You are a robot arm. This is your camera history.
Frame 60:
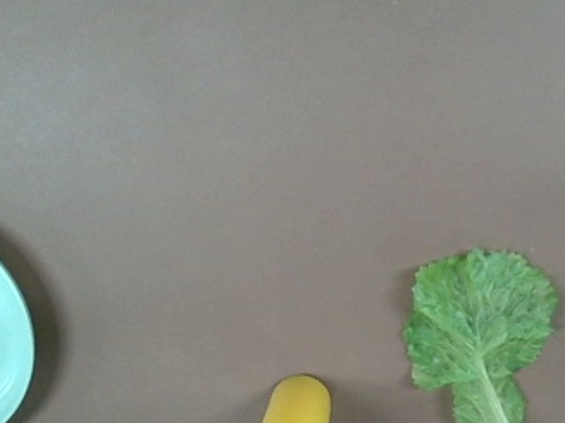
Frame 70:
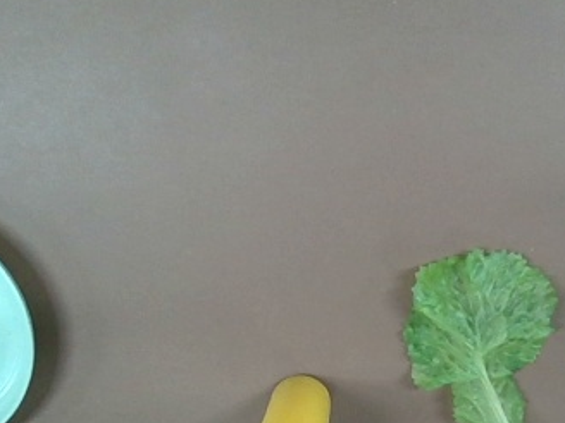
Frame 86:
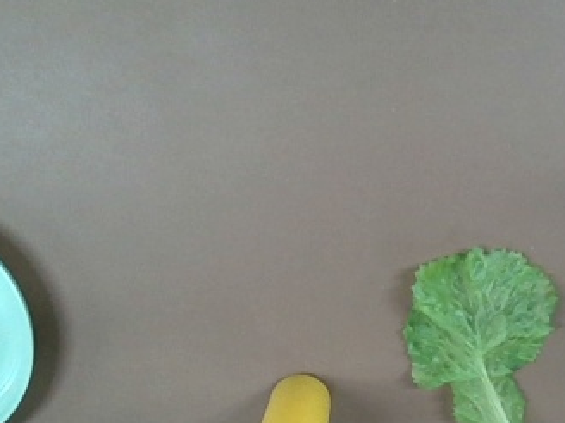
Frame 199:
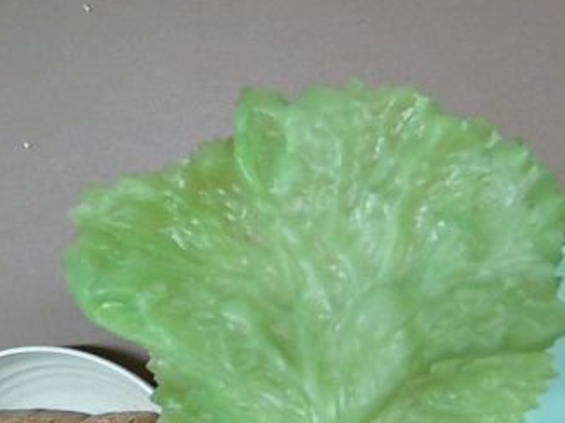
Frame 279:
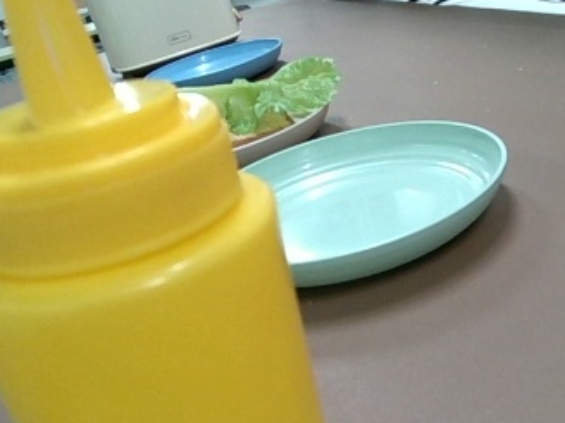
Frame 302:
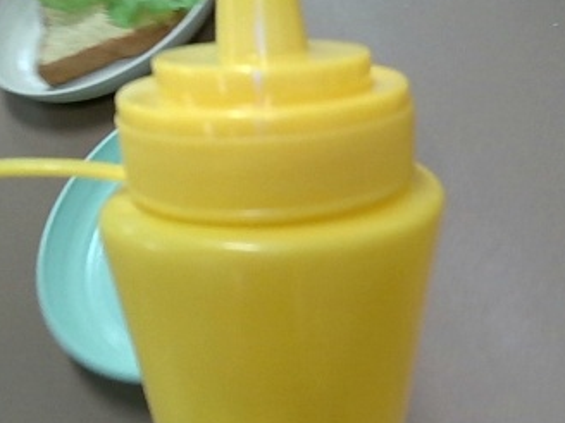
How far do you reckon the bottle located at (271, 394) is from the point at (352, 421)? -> 1.1 centimetres.
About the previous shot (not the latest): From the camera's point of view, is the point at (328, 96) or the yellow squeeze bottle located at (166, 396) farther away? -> The point at (328, 96).
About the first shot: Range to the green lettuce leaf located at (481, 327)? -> 47.3 centimetres.
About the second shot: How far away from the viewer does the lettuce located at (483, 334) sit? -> 47.2 centimetres.
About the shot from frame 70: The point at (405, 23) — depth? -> 46.9 centimetres.
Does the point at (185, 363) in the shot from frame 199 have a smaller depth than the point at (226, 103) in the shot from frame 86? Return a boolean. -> True
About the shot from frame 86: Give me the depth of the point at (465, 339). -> 47.5 centimetres.
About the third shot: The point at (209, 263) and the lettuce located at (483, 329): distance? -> 21.0 centimetres.
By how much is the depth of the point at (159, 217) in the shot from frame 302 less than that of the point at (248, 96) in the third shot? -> 41.9 centimetres.
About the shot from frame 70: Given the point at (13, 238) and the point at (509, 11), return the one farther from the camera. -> The point at (13, 238).
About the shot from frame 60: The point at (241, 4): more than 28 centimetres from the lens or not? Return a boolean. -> True
